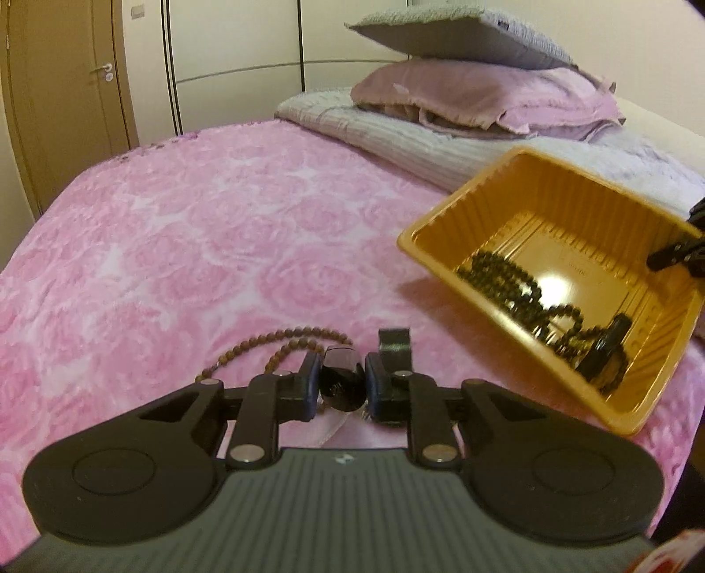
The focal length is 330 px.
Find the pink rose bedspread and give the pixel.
column 175, row 247

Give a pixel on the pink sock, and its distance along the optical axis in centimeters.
not in the image

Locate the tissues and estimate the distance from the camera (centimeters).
not found

